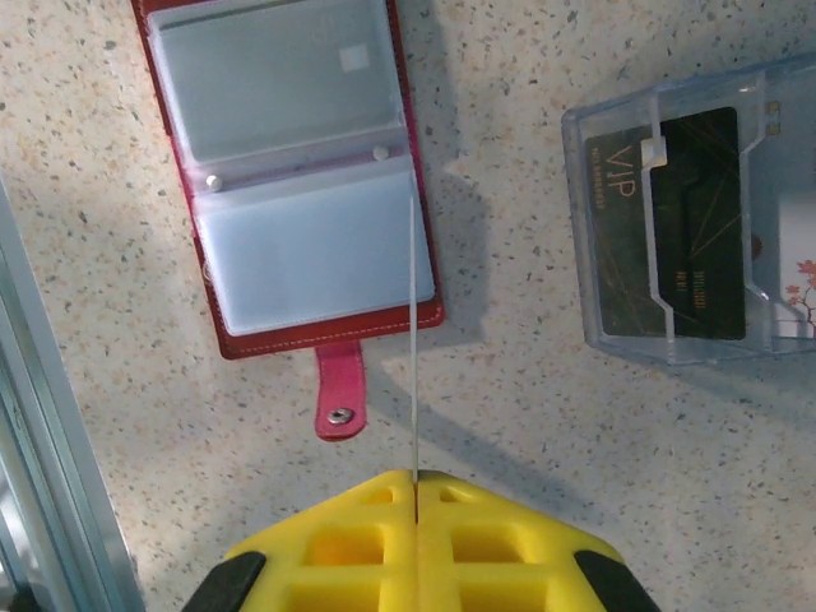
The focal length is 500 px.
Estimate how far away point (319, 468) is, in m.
0.247
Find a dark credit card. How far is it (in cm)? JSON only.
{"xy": [695, 190], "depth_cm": 18.4}
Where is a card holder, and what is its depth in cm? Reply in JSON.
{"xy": [284, 101], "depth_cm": 20.2}
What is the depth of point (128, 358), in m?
0.234
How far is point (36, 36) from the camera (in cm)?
20.5
